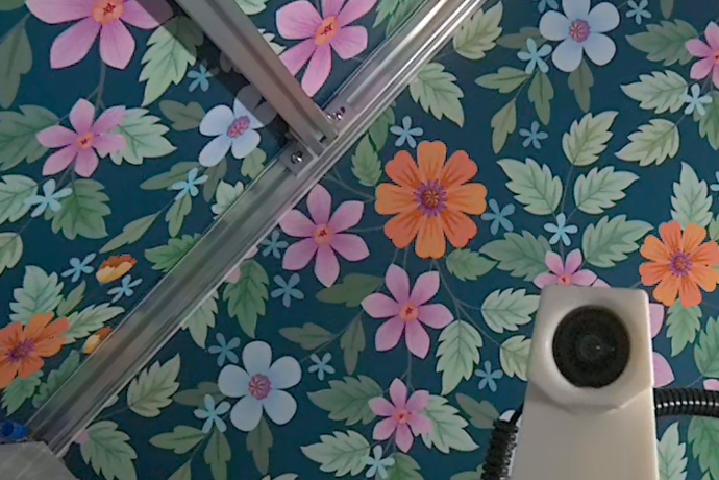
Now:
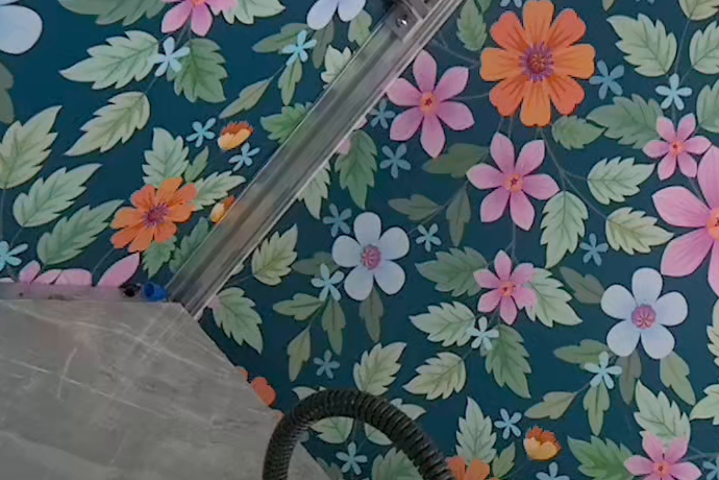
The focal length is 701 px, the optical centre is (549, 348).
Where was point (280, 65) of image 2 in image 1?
[169, 200]
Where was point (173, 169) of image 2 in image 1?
[44, 305]
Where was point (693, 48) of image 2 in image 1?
[577, 190]
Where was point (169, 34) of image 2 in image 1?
[50, 177]
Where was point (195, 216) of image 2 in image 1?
[65, 349]
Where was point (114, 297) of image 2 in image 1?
out of view
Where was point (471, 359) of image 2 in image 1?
out of view
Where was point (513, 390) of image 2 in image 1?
out of view
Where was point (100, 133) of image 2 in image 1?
out of view
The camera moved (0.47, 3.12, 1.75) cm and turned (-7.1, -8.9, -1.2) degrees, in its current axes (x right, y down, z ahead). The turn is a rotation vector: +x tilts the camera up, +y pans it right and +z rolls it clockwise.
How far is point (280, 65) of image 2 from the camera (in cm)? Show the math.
Same point in image 1: (169, 200)
Lens distortion: small, but non-square pixels can throw off triangulation
Depth by eye ≈ 65.3 cm
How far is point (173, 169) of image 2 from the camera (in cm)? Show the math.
Same point in image 1: (44, 305)
Lens distortion: small, but non-square pixels can throw off triangulation
Depth by eye ≈ 63.8 cm
